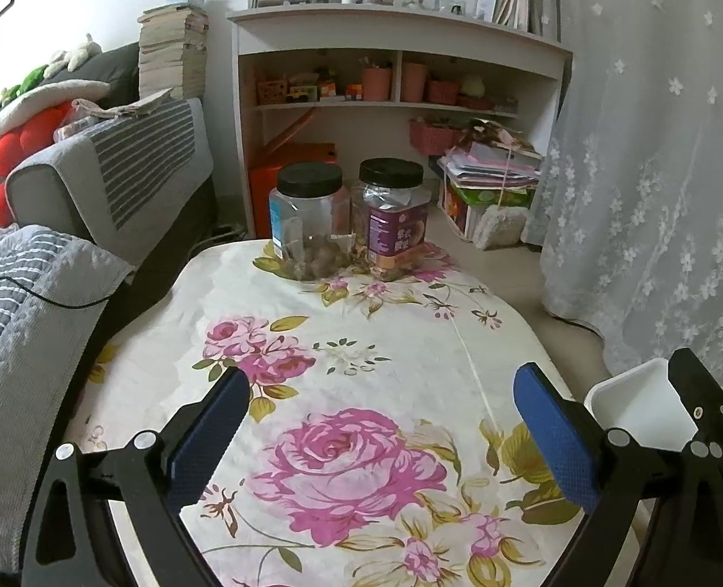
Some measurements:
Answer this for the image: the surface at (606,374) closer to the camera than the bench seen at (333,352)?
no

Answer this for the image: the surface at (337,264) closer to the camera than the surface at (438,400)?
no

Answer this for the image: the surface at (471,464) closer to the camera than the surface at (578,73)?
yes

Answer this for the image: the surface at (408,343) closer to the camera than the surface at (238,39)?
yes

How far is the bench seen at (333,352) to the surface at (471,464)?
approximately 20.3 centimeters

